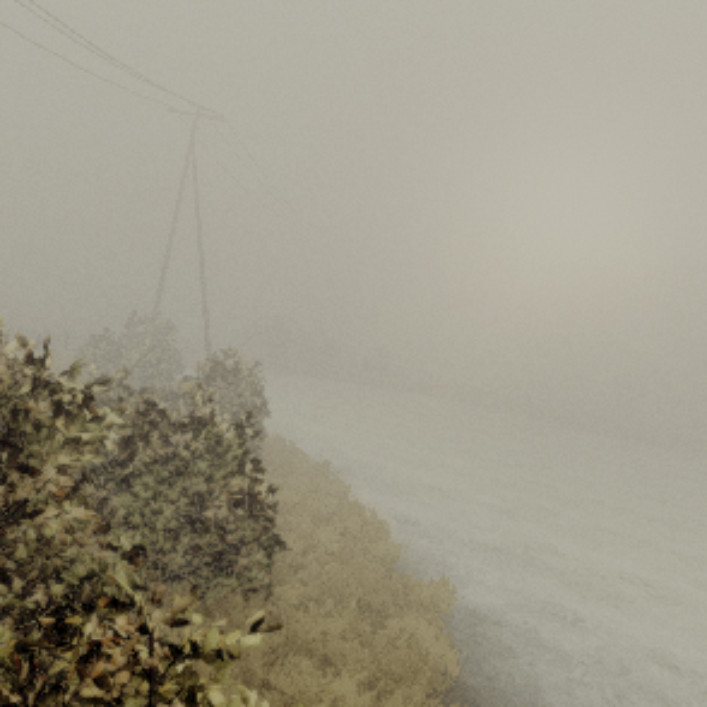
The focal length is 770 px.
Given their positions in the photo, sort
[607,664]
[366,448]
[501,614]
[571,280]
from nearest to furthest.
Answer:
[607,664], [501,614], [366,448], [571,280]

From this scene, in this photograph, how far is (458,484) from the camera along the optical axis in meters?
26.2

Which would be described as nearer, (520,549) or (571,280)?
(520,549)

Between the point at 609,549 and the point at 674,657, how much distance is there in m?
8.08

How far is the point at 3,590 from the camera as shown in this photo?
533 centimetres

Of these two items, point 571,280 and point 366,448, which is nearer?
point 366,448

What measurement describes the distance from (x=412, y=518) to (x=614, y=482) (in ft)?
65.7

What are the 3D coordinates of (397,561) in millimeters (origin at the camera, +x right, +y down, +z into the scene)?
(840, 4189, 15004)

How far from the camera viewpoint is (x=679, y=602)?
17564 millimetres

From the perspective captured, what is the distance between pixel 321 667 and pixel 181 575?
2.12 m

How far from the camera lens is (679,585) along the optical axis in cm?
1922

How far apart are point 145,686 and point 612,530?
22.9 m

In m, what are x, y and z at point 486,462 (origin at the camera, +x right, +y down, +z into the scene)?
(5.52, 4.98, 33.85)

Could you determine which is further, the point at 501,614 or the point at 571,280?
the point at 571,280

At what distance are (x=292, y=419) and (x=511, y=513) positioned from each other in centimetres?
1261

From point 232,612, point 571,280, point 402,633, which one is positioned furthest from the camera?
point 571,280

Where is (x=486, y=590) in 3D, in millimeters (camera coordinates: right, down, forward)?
(2483, 4599, 14636)

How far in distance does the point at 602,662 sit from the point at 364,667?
5117 millimetres

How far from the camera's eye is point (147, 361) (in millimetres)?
27895

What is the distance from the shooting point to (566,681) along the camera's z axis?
11.1 meters
